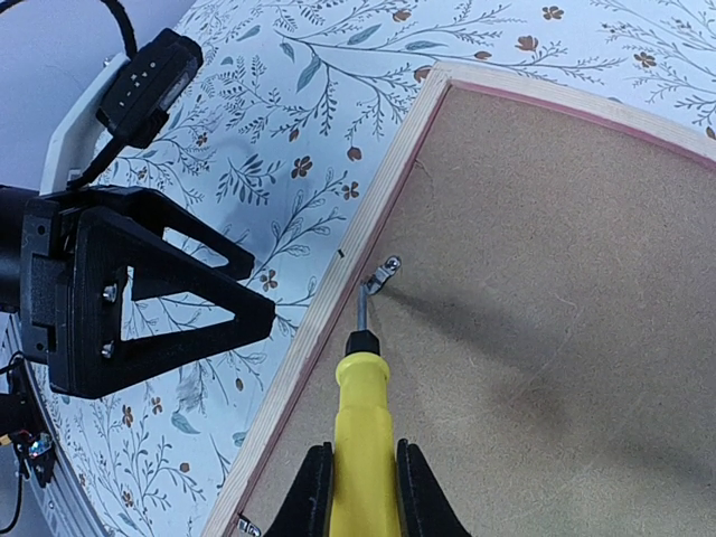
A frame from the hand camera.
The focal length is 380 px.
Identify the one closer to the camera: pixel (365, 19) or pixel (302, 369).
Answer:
pixel (302, 369)
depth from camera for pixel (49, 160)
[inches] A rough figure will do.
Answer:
about 5 in
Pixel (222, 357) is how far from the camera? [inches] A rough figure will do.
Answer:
about 9 in
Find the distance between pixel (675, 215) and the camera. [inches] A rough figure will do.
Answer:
about 5 in
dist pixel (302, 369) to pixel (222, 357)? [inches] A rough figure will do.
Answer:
about 3 in
